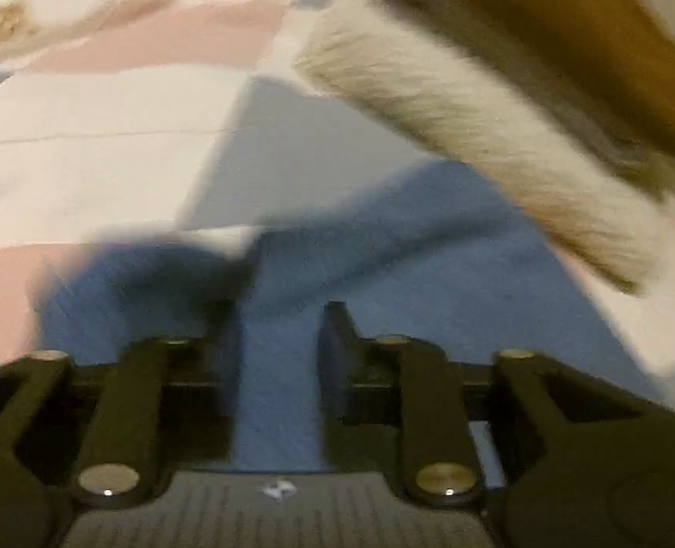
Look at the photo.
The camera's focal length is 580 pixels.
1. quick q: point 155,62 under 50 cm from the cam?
Yes
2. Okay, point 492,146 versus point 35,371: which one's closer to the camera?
Point 35,371
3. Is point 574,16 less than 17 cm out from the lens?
No
